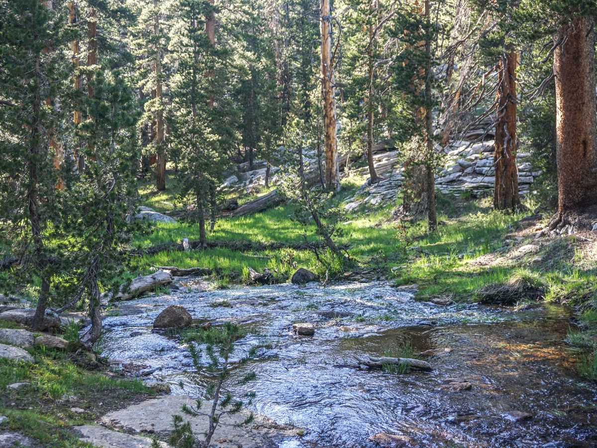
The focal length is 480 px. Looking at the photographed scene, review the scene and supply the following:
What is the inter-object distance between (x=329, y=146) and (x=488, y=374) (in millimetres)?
21083

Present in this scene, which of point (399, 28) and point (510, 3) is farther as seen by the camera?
point (399, 28)

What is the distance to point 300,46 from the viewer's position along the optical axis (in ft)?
142

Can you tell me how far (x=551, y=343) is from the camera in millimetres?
6273

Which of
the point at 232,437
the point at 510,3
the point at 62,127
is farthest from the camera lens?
the point at 510,3

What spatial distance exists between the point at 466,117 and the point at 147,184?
91.7ft

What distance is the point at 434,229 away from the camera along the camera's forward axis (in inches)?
571

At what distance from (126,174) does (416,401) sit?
427 cm

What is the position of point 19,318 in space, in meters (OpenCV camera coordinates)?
(-4.06, 1.38, 7.02)

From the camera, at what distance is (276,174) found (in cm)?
1306

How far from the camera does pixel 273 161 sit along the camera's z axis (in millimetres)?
30797

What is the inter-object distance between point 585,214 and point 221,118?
24.8 m

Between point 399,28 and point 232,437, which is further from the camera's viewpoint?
point 399,28

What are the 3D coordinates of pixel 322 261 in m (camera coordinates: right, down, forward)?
(0.62, 0.96, 12.33)

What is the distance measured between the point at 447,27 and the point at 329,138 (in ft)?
35.6

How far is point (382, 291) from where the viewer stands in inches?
394

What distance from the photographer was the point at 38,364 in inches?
197

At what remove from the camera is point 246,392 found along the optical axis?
17.6ft

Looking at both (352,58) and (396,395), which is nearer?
(396,395)

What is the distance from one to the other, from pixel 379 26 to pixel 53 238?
13.2 metres

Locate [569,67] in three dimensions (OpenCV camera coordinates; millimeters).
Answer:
(5467, -3142, 9711)

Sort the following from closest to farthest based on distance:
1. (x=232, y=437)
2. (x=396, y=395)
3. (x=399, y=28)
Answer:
1. (x=232, y=437)
2. (x=396, y=395)
3. (x=399, y=28)

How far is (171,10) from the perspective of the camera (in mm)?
32531
